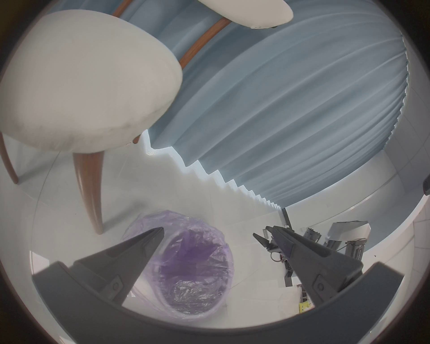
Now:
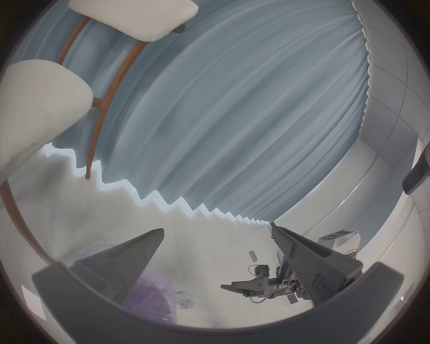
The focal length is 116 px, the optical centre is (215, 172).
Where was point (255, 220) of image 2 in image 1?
[270, 202]
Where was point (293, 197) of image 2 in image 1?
[309, 189]
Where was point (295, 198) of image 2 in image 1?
[311, 190]
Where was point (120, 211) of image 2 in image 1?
[166, 176]
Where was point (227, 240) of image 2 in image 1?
[247, 214]
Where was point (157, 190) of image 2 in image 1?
[199, 160]
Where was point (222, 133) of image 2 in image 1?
[272, 118]
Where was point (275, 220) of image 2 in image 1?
[286, 207]
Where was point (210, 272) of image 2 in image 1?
[234, 239]
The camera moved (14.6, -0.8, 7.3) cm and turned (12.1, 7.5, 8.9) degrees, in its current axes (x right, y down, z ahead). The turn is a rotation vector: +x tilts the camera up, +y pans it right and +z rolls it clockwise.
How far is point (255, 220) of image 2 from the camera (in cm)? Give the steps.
Match in image 1: (270, 202)
Lens distortion: too large to triangulate
Depth ≈ 166.7 cm
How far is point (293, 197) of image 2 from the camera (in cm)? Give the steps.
Match in image 1: (309, 189)
Lens distortion: too large to triangulate
Depth ≈ 159.6 cm
